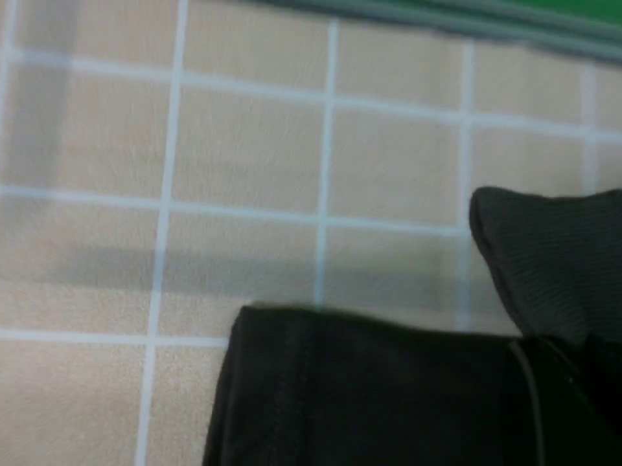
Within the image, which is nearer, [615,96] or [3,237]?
[3,237]

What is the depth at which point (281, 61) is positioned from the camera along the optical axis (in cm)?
18.4

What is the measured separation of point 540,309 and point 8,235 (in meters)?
0.151

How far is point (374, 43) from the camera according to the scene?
0.625ft

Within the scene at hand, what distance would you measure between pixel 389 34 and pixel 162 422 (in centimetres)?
13.8

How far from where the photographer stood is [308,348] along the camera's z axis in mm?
168

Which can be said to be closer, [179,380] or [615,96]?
[179,380]

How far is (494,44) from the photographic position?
0.197 metres

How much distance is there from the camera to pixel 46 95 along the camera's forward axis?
17.1 cm

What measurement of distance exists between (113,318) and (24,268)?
2.7 cm

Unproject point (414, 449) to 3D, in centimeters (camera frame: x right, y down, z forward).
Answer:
(3.0, 6.3, 16.9)

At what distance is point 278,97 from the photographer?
0.182 m

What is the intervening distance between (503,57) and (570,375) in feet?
0.432

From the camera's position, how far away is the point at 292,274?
174mm

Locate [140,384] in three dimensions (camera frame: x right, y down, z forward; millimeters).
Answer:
(-47, 42, 163)

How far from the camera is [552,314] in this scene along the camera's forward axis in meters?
0.168

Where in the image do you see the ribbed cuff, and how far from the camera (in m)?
[570,259], 0.177 m
